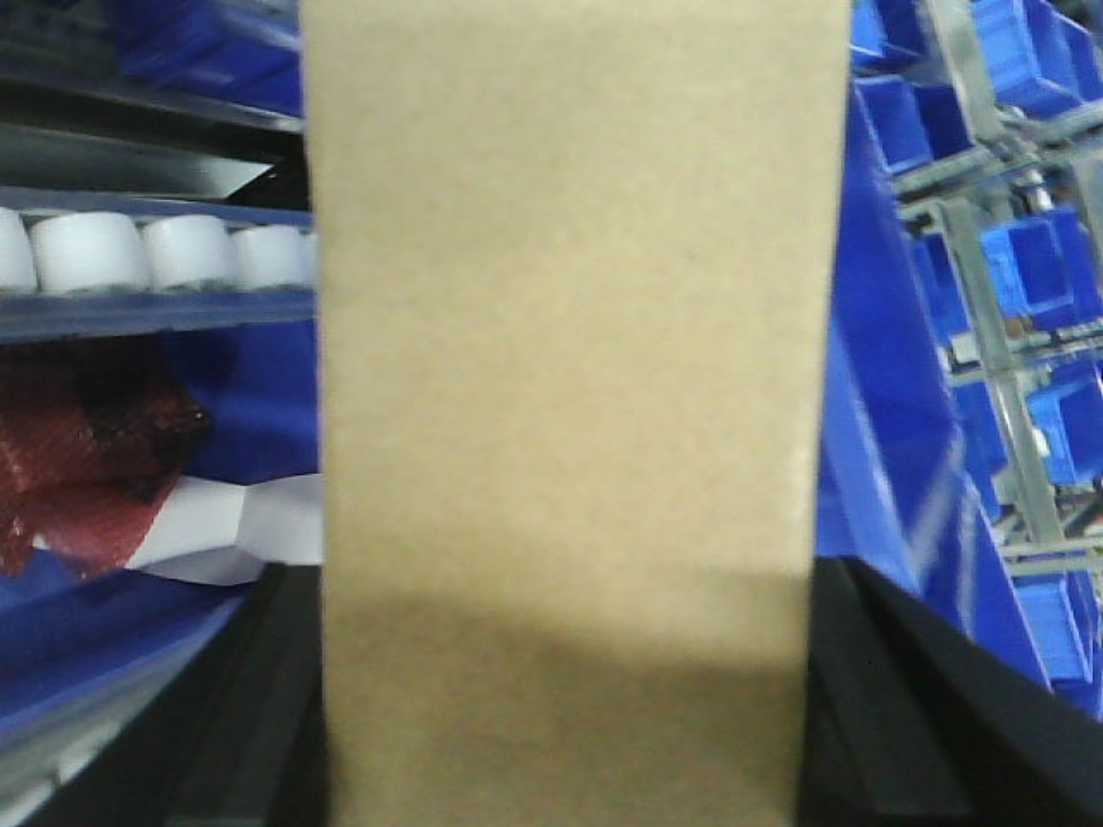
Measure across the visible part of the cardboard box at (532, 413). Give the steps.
Actual span ≈ 5.1 cm
Edges: (323, 413), (819, 413)
Apparent span = 819 - 323 = 496 px
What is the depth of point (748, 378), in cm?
8.2
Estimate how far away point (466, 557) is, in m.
0.08
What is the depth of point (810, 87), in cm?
8.6
